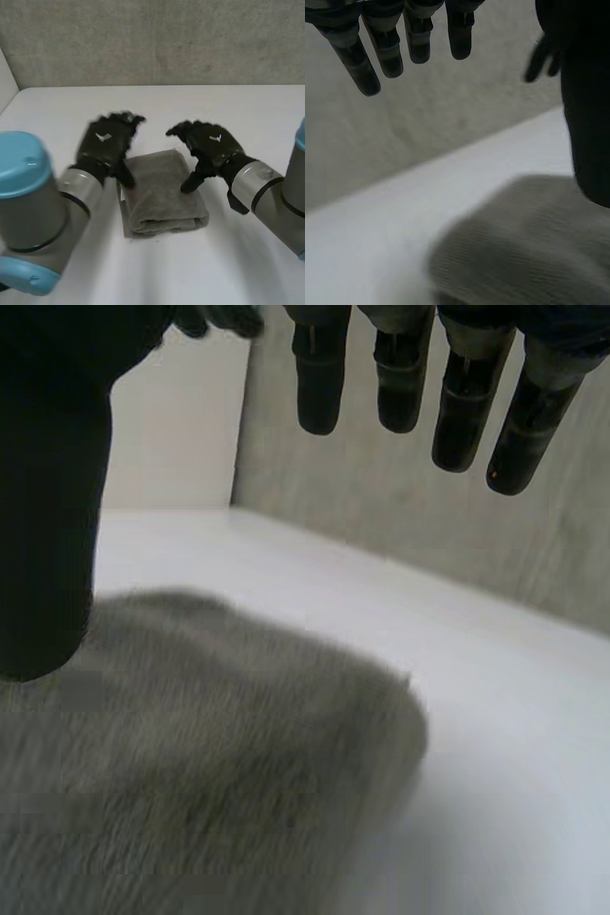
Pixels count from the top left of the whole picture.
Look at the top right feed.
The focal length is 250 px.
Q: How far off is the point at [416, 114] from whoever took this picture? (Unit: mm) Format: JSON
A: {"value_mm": 684}
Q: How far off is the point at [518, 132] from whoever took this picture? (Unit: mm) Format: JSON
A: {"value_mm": 743}
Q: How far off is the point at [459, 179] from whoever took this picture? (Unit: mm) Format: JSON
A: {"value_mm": 603}
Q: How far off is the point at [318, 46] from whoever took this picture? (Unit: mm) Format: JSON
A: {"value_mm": 588}
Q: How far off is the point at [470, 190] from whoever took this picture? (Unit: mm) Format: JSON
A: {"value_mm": 549}
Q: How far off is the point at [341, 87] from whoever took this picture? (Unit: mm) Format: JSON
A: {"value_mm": 615}
